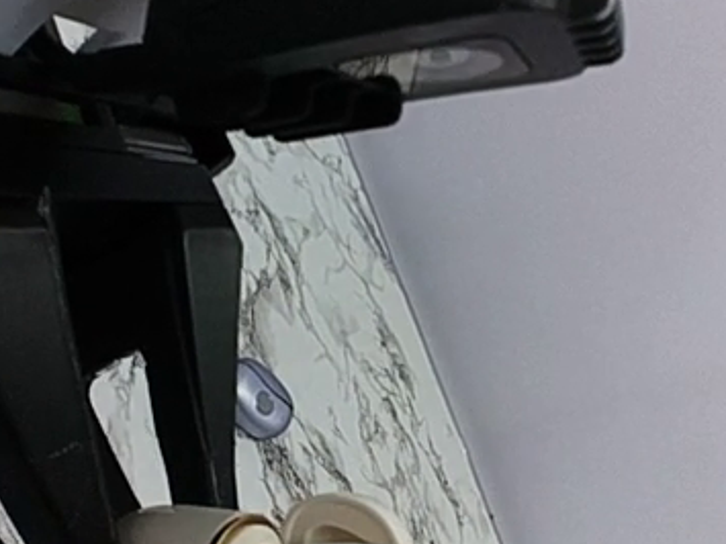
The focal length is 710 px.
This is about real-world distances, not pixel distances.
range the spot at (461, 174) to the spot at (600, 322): 0.228 m
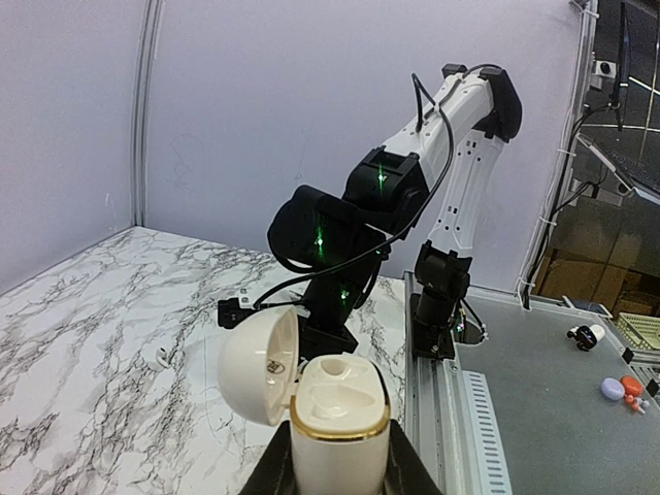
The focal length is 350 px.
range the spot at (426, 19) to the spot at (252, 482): 0.785 m
